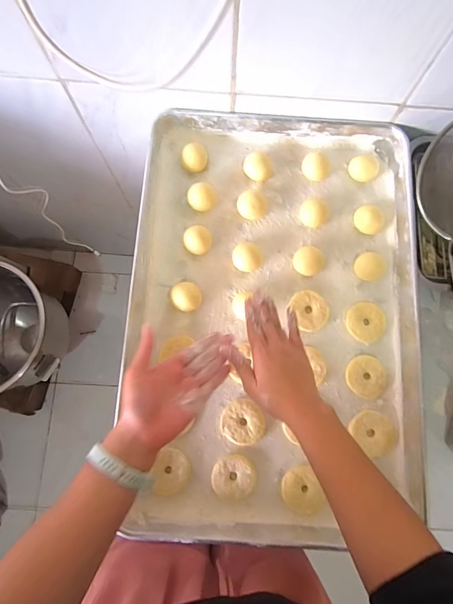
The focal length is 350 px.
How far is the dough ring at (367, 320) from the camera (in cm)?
52.2
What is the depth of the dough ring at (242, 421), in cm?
49.1
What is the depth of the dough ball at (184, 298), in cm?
50.9
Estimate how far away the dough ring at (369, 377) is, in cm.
50.7
